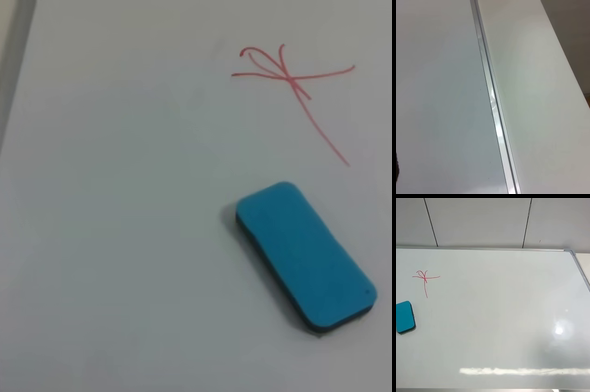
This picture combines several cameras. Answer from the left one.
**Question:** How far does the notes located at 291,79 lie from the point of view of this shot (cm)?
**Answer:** About 45.1 centimeters.

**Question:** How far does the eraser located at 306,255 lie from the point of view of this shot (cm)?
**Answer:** About 37.0 centimeters.

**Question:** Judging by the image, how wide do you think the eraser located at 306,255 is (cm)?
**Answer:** About 4.8 centimeters.

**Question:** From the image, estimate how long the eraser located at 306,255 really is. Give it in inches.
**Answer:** About 4.1 inches.

